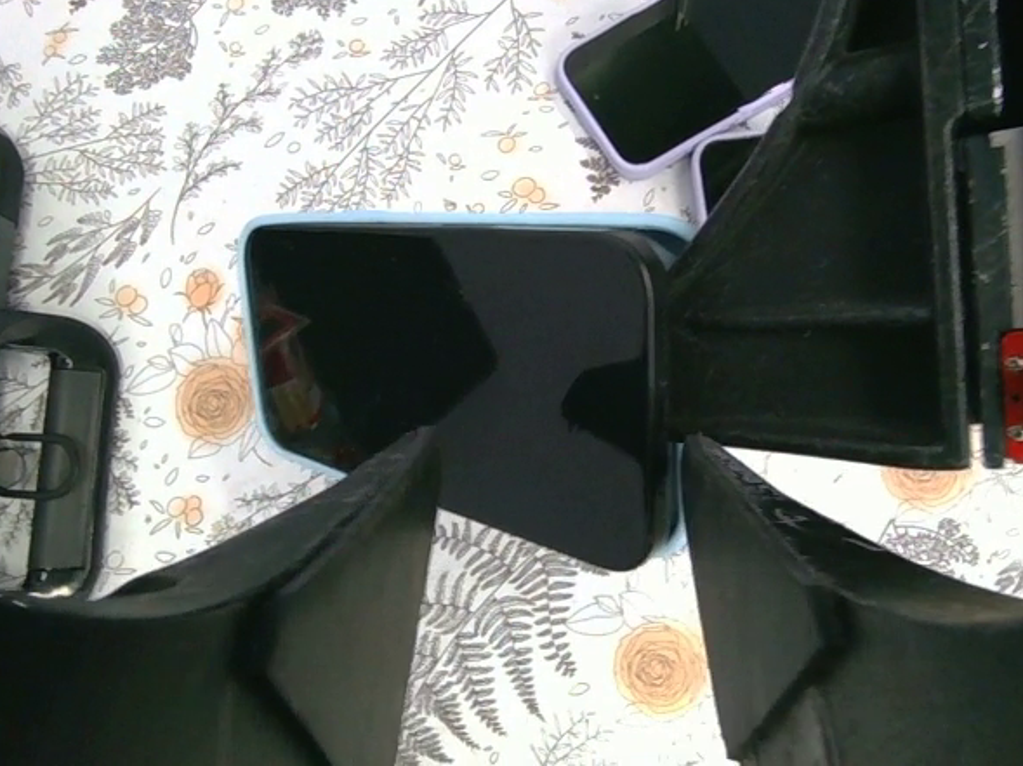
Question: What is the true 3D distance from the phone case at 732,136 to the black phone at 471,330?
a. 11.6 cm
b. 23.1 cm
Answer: b.

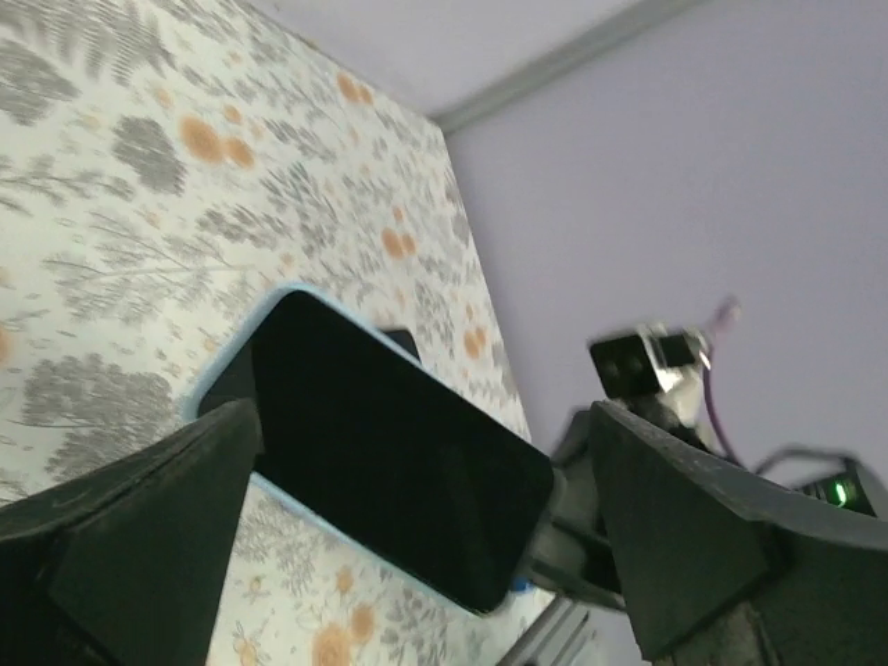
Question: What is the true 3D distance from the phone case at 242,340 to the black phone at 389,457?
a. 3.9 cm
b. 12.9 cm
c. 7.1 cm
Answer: c.

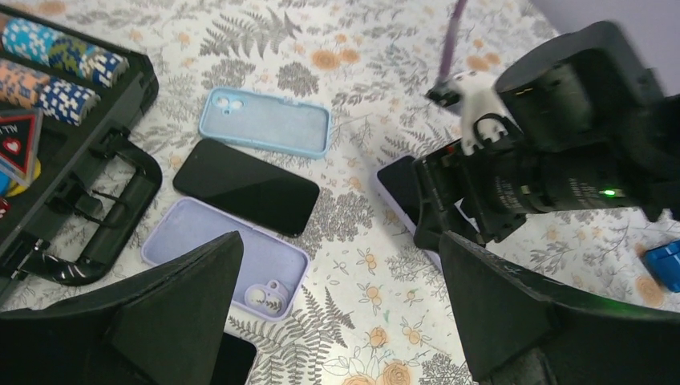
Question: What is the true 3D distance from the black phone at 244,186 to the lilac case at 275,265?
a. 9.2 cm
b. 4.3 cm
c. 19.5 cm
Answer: a.

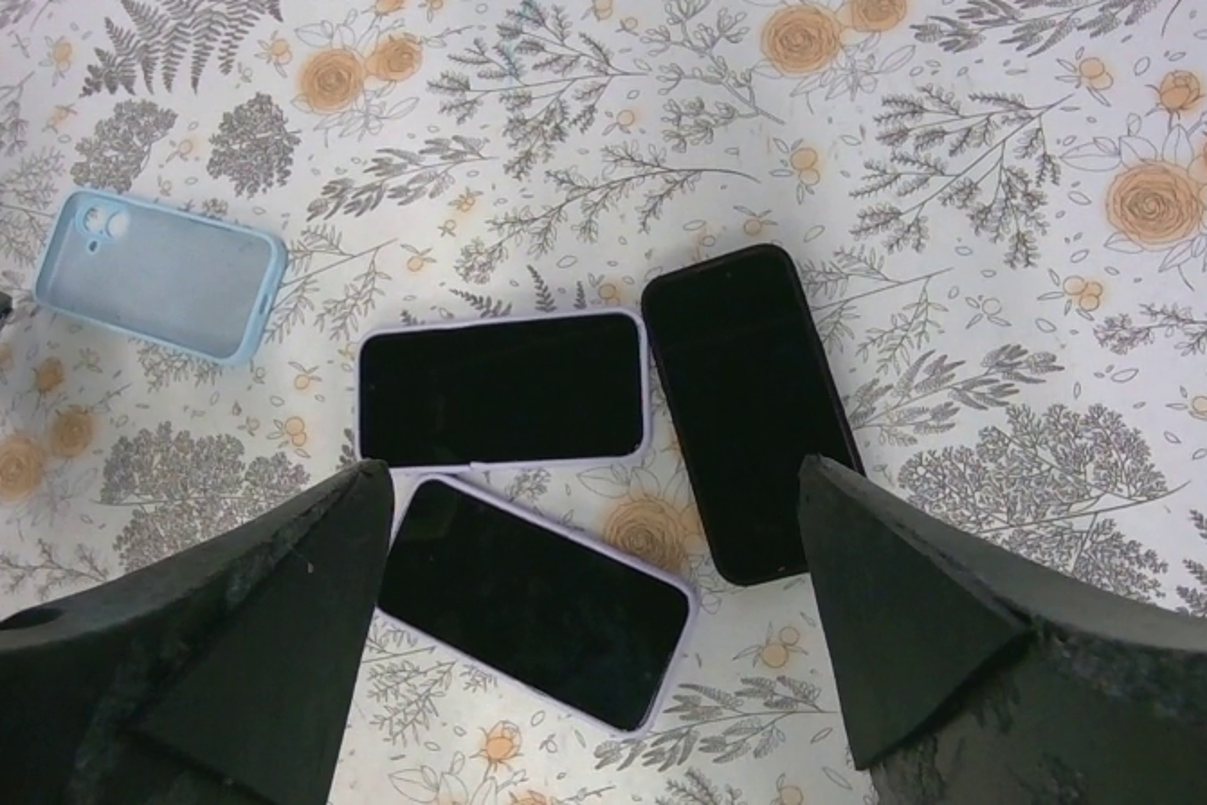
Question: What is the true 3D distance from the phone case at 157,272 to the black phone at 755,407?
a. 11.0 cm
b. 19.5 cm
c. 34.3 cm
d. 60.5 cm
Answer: c.

